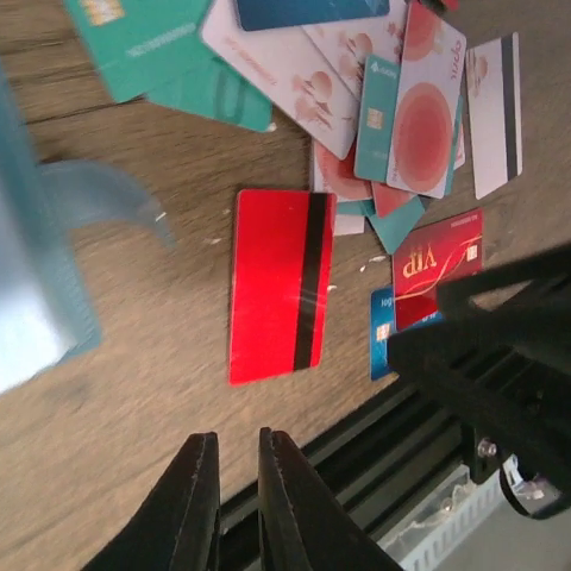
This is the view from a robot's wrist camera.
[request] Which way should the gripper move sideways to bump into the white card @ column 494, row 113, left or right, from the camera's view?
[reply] right
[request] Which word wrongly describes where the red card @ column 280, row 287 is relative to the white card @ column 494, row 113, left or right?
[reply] right
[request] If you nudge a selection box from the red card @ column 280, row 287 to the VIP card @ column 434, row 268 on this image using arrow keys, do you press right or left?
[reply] right
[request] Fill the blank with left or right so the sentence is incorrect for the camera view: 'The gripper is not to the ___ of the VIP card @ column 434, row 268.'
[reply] left
